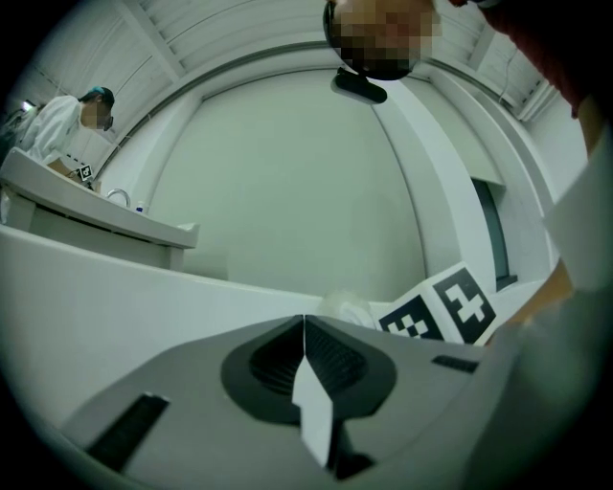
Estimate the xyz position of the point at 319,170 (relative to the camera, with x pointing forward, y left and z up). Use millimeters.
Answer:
(609, -60, 335)

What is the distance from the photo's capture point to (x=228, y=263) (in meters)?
0.549

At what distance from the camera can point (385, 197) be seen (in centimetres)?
56.1

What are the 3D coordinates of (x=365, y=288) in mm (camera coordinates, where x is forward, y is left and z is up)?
(499, -218, -161)

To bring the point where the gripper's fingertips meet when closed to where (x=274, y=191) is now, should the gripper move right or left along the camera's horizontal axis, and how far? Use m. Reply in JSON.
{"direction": "left", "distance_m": 0.146}

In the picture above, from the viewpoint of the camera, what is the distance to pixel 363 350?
0.059 m

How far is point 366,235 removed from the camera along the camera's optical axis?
21.15 inches

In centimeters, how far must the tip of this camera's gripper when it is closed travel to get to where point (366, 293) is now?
45.8

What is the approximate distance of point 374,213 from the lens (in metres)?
0.552

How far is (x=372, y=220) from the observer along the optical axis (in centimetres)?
54.7

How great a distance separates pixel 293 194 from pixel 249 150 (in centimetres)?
41.2

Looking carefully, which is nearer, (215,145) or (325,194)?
(325,194)

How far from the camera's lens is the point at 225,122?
2.583 feet

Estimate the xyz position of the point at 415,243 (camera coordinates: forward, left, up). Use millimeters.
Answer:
(516, -450, 6)

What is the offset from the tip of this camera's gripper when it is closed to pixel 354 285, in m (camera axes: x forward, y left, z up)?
(0.393, -0.170, -0.096)

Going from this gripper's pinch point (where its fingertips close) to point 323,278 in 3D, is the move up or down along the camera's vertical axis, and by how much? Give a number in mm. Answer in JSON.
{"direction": "down", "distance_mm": 68}

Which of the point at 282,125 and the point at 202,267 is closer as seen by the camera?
the point at 202,267

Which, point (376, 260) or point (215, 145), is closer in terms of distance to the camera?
point (376, 260)

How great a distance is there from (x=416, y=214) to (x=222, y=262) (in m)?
0.845

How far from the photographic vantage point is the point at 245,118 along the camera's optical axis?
30.57 inches

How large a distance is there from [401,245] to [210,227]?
32.68 inches

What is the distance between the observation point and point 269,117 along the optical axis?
0.748 metres

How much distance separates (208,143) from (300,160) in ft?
2.305

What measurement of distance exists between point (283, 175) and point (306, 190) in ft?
0.453

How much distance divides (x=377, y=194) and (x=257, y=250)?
0.553 metres
